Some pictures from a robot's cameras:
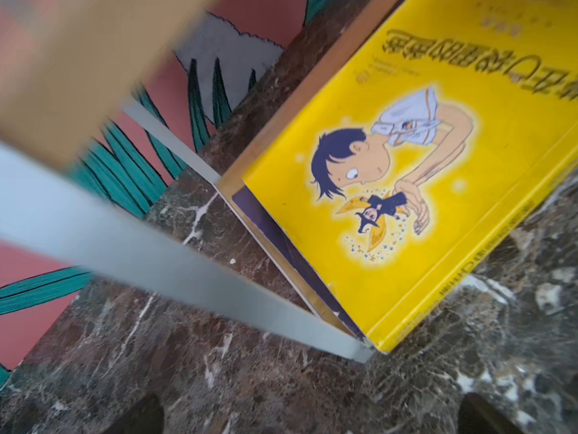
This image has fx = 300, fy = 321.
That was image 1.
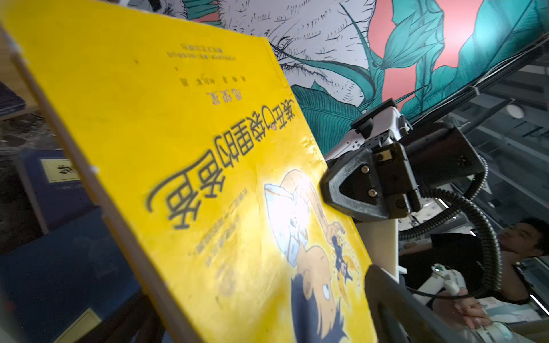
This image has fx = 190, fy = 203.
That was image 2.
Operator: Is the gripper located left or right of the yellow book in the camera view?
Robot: right
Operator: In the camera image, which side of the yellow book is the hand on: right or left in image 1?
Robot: left
